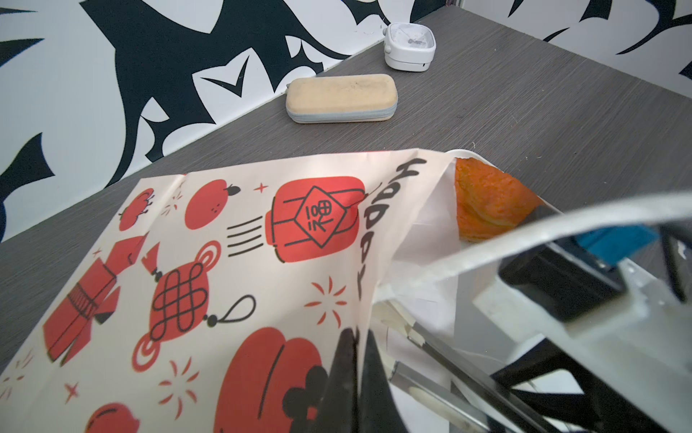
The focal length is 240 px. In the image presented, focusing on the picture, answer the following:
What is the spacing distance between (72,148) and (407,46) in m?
0.532

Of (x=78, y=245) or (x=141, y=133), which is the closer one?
(x=78, y=245)

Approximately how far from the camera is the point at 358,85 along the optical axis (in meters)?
0.373

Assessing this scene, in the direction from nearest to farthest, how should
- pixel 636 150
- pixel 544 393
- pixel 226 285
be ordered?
1. pixel 226 285
2. pixel 544 393
3. pixel 636 150

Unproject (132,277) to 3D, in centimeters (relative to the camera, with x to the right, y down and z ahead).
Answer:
(-15.4, 4.6, 16.7)

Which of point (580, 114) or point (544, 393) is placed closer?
point (544, 393)

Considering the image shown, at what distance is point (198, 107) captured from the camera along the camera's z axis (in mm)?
407

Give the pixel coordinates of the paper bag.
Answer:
(262,244)

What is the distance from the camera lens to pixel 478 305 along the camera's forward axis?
8.5 cm

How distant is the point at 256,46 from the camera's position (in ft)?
1.342

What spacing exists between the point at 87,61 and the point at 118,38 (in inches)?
1.76

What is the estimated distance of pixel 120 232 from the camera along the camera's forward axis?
0.655 feet

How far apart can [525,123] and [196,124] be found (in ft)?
1.793

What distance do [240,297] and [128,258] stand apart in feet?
0.395

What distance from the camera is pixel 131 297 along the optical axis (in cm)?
15.7

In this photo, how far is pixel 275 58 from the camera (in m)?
0.441

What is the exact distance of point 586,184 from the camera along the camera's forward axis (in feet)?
1.047

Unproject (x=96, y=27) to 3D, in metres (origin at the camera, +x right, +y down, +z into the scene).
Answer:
(-0.310, -0.200, 0.289)
